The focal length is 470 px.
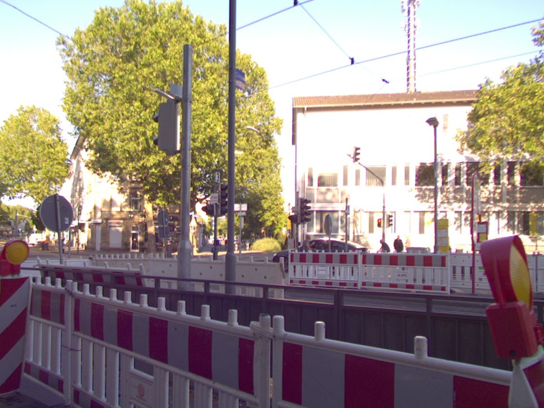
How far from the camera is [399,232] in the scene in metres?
38.9

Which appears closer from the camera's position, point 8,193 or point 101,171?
point 101,171

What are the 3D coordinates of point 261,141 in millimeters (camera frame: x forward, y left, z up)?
(52229, 1333, 6706)

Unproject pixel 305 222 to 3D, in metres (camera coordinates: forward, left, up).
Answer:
(21.44, -1.43, -0.81)

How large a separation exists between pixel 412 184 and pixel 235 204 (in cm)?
3606

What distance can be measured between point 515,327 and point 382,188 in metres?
31.1

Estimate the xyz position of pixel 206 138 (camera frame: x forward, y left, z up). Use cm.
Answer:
(3509, 495, 480)

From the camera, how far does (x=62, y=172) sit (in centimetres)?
5473

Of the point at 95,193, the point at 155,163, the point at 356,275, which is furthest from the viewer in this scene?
the point at 95,193

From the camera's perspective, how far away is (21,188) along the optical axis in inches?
2274

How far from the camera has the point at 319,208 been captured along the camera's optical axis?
3931cm

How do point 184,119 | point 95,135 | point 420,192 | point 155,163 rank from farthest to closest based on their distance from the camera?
1. point 420,192
2. point 95,135
3. point 155,163
4. point 184,119

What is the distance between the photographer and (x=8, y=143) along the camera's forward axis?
5476 centimetres

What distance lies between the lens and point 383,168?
43333mm

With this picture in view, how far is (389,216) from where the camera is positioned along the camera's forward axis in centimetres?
3930

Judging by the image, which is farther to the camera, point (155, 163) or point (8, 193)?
point (8, 193)

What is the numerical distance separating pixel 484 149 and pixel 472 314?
78.6 ft

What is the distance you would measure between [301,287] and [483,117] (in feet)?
103

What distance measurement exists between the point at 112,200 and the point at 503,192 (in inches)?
1498

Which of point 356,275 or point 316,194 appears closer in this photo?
point 356,275

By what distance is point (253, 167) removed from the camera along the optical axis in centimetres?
5501

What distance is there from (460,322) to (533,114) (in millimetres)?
24052

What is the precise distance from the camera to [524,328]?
8.64m
